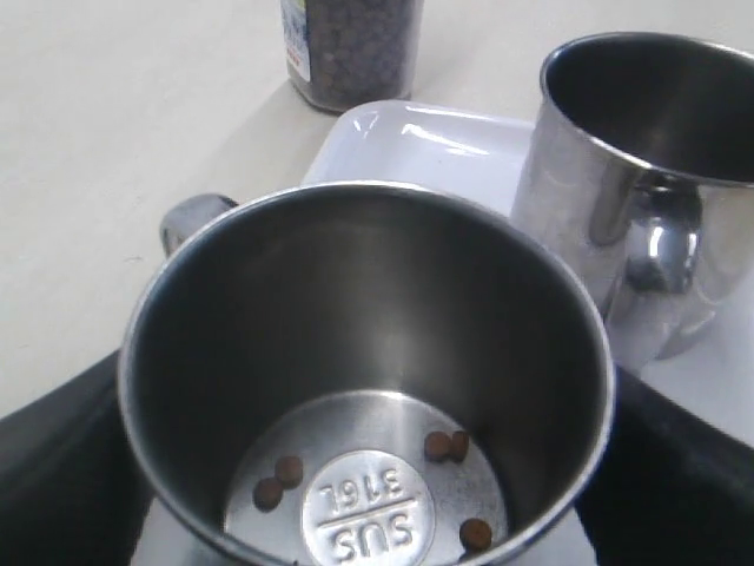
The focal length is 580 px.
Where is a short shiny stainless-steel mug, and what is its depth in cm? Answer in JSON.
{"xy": [366, 355], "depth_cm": 10.7}
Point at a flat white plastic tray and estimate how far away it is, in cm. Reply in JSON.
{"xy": [436, 135], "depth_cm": 28.3}
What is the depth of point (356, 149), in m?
0.269
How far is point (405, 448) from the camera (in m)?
0.076
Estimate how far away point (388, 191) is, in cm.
10.9
